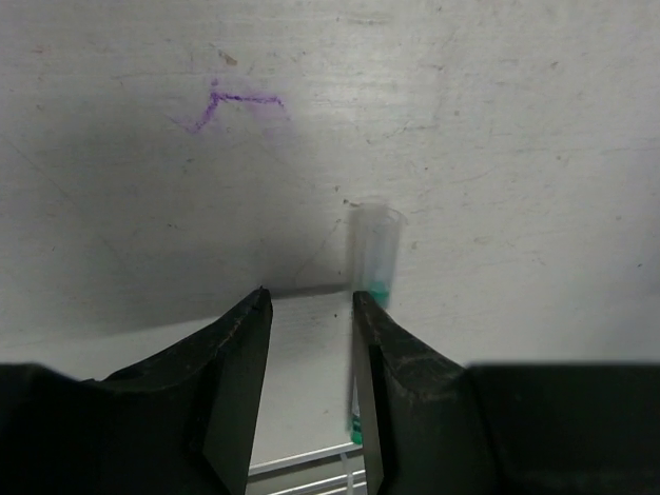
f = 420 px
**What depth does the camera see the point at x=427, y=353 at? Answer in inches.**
3.5 inches.

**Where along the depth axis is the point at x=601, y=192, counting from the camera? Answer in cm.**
16.5 centimeters.

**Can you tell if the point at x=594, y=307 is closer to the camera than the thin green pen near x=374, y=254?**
No.

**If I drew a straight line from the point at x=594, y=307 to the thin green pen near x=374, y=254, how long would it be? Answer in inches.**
5.4 inches.

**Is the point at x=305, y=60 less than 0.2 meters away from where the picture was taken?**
Yes.

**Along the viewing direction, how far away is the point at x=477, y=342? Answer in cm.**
20.4 centimeters.

